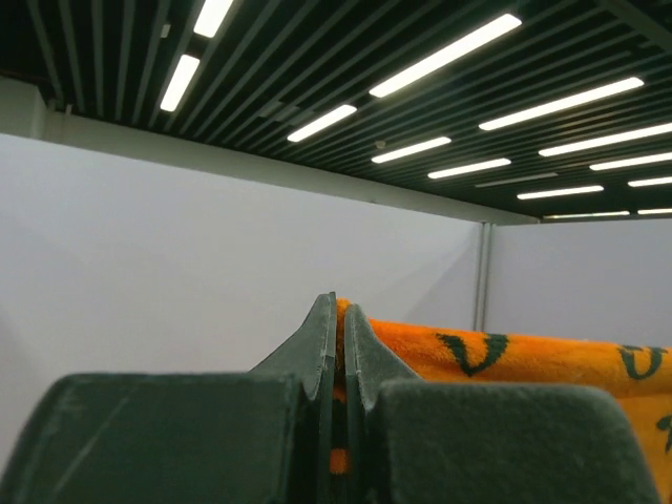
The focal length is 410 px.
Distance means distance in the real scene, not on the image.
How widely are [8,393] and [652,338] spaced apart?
1.09 m

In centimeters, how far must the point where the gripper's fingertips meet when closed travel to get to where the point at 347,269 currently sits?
77.0

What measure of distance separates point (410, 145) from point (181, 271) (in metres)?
2.83

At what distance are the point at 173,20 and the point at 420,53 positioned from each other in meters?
1.44

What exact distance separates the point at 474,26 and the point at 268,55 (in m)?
1.23

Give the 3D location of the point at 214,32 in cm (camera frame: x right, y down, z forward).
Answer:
(-71.1, -124.5, 225.9)

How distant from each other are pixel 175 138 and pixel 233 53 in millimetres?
2222

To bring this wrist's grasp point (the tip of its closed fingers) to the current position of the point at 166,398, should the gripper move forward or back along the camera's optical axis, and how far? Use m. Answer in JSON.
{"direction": "back", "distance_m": 0.116}

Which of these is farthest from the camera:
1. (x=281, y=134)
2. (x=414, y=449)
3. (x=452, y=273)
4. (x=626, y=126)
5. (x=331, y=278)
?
(x=281, y=134)

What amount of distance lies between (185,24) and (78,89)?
1764 mm

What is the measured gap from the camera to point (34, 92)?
3.52 metres

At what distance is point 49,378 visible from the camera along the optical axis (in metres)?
0.66

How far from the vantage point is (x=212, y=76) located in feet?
9.63

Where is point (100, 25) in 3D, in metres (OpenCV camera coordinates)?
(-1.480, -1.406, 2.473)

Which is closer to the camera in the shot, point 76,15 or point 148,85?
point 76,15

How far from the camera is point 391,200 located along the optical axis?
15.143ft

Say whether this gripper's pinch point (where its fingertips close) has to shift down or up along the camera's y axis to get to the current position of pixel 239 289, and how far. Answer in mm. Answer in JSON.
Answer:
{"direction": "down", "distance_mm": 48}

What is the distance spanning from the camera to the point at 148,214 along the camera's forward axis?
725mm

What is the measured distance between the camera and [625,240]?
80.1cm

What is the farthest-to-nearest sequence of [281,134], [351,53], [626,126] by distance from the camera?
[281,134] → [626,126] → [351,53]

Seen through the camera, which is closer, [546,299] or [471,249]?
[546,299]

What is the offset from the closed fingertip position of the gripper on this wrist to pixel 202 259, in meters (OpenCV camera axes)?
(-0.264, -0.011, 0.623)

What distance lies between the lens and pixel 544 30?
1798 millimetres

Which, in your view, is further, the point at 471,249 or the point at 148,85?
the point at 148,85

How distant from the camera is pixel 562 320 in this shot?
2.935 ft

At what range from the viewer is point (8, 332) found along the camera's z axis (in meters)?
0.63

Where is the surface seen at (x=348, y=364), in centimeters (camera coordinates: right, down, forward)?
(0.1, 2.3, 8.7)
